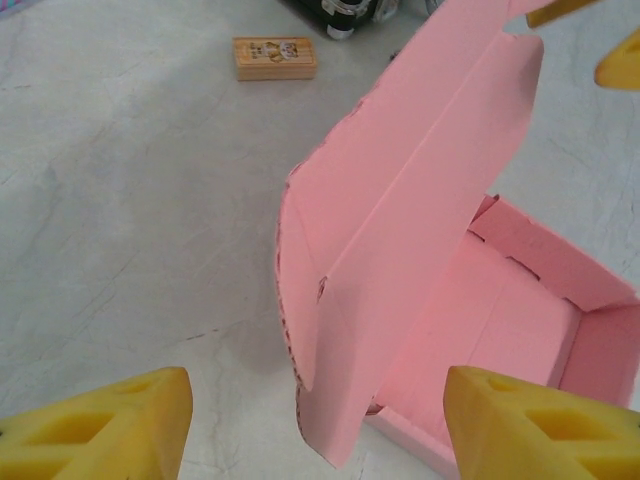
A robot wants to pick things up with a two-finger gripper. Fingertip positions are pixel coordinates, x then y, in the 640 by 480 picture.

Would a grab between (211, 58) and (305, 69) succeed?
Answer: No

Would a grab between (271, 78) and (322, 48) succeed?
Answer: No

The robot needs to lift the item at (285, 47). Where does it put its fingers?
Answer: [[271, 32], [274, 96]]

